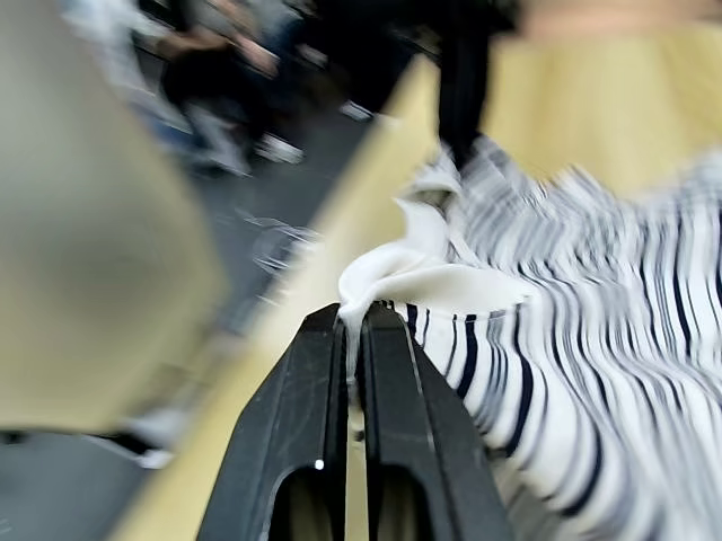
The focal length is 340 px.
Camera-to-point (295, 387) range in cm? 6.2
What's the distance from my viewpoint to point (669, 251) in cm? 20.3
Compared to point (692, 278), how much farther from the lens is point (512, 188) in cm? 5.9
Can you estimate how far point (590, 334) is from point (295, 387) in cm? 17.0
